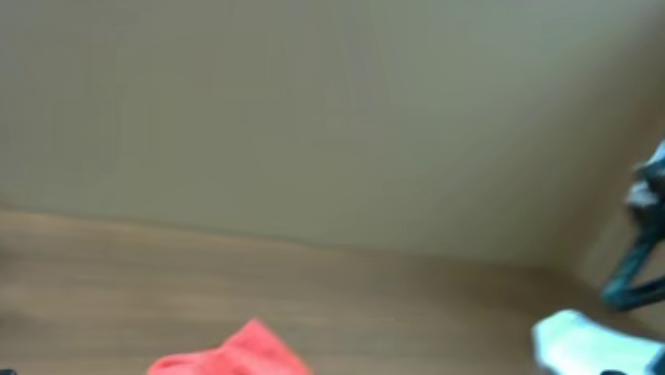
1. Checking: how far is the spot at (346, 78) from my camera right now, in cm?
about 68.1cm
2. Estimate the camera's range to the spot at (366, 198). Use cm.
about 78.3cm
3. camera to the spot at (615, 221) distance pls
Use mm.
about 1048mm
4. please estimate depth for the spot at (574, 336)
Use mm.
about 787mm
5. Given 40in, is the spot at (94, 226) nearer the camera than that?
yes
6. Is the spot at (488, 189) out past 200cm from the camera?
no
